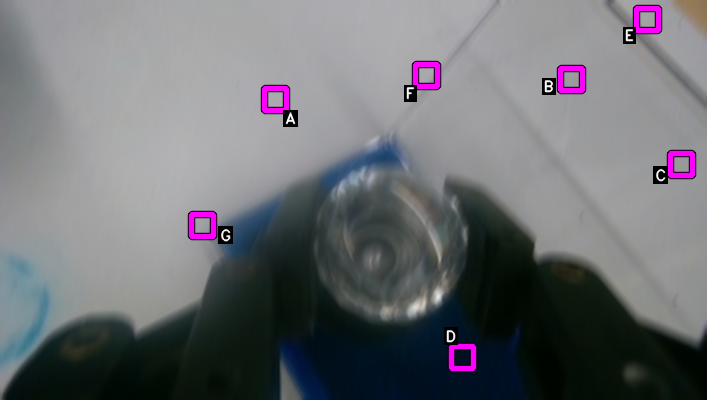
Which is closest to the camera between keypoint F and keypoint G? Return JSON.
{"estimate": "keypoint G"}
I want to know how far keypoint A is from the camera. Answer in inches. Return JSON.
{"estimate_in": 6.9}
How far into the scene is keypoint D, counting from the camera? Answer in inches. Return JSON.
{"estimate_in": 5.3}
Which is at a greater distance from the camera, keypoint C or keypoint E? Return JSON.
{"estimate": "keypoint E"}
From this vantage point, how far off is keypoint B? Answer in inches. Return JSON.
{"estimate_in": 7.9}
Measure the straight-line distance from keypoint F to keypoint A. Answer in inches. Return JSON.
{"estimate_in": 3.1}
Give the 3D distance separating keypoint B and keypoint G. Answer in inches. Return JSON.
{"estimate_in": 8.1}
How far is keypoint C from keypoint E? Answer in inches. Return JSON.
{"estimate_in": 3.8}
